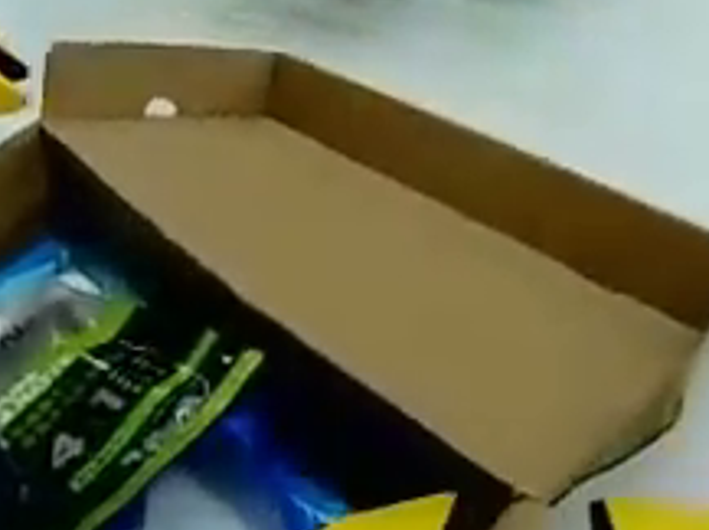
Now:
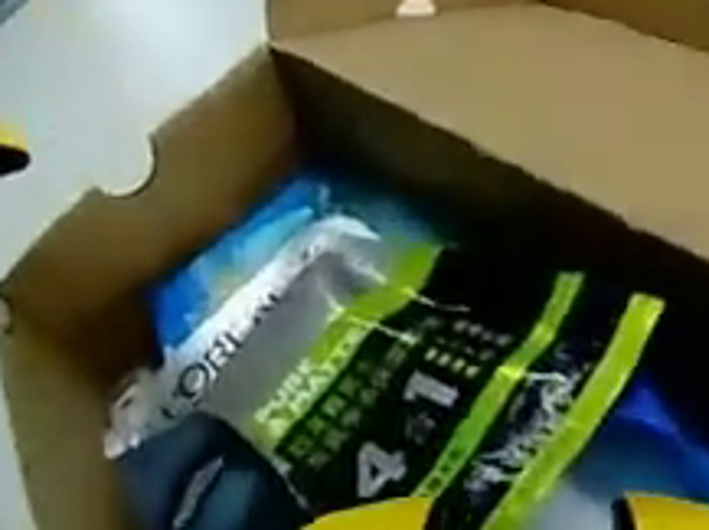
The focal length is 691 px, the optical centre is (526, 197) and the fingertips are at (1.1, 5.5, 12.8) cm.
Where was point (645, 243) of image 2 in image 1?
[251, 313]
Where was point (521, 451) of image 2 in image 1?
[156, 442]
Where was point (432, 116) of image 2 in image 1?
[139, 205]
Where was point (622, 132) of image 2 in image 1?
[273, 235]
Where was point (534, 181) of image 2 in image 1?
[195, 263]
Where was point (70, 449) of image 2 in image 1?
out of view
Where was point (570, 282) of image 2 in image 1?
[210, 337]
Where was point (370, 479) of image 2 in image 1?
[60, 455]
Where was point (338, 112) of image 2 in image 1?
[82, 187]
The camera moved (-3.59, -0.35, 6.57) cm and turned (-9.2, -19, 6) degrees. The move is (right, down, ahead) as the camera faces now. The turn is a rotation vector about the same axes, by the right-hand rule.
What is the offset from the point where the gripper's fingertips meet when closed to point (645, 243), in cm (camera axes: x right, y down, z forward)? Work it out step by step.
Same point in image 1: (251, 313)
Lens distortion: too large to triangulate
Estimated depth ≈ 14.0 cm
Right of the camera = (x − centre x) × depth ÷ focal length = (645 − 526) × 14.0 ÷ 691 = 2.4 cm
Down from the camera = (y − centre y) × depth ÷ focal length = (243 − 197) × 14.0 ÷ 691 = 0.9 cm
From the fingertips = (right, down, depth) − fingertips = (2.4, 0.9, 14.0) − (1.1, 5.5, 12.8) = (1.3, -4.6, 1.2) cm
Between the fingers? no
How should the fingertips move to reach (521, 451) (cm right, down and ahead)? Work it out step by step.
Same point in image 1: (156, 442)
Lens distortion: too large to triangulate
Estimated depth ≈ 13.3 cm
Right of the camera ≈ -0.1 cm
Down from the camera ≈ 5.1 cm
From the fingertips = (right, down, depth) − fingertips = (-0.1, 5.1, 13.3) − (1.1, 5.5, 12.8) = (-1.2, -0.4, 0.5) cm
Between the fingers? maybe
